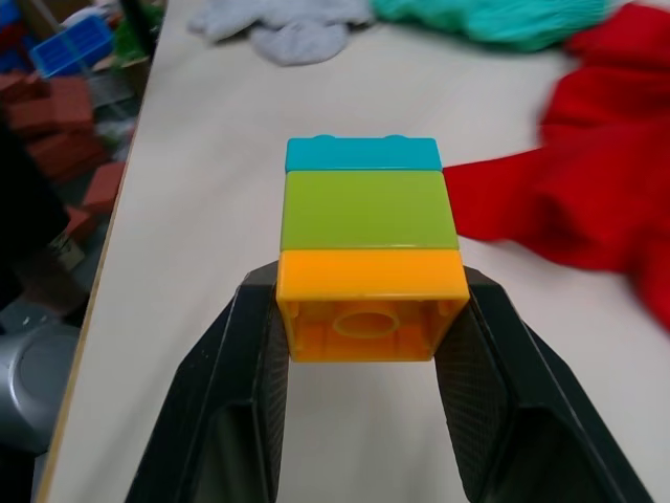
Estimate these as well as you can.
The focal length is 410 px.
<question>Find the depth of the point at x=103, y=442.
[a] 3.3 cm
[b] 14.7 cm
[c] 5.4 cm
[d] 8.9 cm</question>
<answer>b</answer>
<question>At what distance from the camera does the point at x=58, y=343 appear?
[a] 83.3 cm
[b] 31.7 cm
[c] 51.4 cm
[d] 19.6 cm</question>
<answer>b</answer>
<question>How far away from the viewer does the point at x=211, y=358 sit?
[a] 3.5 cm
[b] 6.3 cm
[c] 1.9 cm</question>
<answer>b</answer>
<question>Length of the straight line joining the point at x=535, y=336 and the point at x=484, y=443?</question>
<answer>1.9 cm</answer>
